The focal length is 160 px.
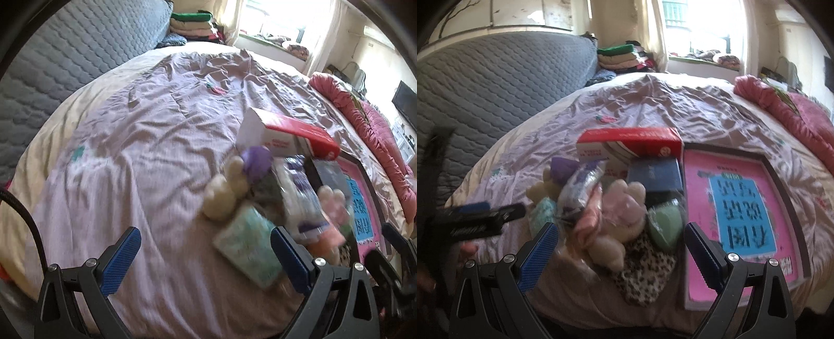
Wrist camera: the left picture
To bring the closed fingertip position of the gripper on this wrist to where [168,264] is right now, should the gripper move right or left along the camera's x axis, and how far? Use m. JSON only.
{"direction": "left", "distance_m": 0.037}

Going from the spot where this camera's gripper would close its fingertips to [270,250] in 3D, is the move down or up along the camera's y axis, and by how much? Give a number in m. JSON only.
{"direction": "down", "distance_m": 0.028}

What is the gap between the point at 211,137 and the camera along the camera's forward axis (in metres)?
0.262

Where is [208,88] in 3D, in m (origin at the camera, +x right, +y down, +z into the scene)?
(0.004, -0.257, 0.385)

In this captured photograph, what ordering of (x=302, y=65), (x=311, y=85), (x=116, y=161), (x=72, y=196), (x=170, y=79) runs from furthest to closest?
(x=302, y=65)
(x=311, y=85)
(x=170, y=79)
(x=116, y=161)
(x=72, y=196)

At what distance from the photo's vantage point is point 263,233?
13.7 cm

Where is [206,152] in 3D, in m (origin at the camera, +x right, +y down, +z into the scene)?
(-0.001, -0.043, 0.233)

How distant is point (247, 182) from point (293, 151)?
100mm

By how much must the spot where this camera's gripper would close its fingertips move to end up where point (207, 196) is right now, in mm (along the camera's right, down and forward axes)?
(0, -21, 23)

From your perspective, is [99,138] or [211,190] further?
[99,138]

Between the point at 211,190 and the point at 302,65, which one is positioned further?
the point at 302,65

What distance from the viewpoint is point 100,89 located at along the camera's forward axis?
303mm

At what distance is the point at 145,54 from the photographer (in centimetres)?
60.1

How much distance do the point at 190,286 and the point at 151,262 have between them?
0.144ft

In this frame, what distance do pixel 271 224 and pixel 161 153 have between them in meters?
0.171

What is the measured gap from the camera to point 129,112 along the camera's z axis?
0.844 feet

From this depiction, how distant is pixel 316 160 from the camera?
20.6 centimetres

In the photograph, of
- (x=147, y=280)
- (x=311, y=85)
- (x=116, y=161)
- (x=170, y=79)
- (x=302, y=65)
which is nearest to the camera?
(x=147, y=280)

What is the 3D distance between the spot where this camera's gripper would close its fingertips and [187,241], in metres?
0.040

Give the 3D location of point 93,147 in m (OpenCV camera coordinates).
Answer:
(-0.175, -0.055, 0.199)

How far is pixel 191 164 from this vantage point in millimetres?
215

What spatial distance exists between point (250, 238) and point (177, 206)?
3.38 inches

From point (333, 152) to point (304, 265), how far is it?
0.821 ft

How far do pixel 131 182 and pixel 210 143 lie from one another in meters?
0.137

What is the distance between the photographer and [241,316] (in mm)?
120

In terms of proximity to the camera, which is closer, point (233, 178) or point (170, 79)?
point (233, 178)

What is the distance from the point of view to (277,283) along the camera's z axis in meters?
0.140
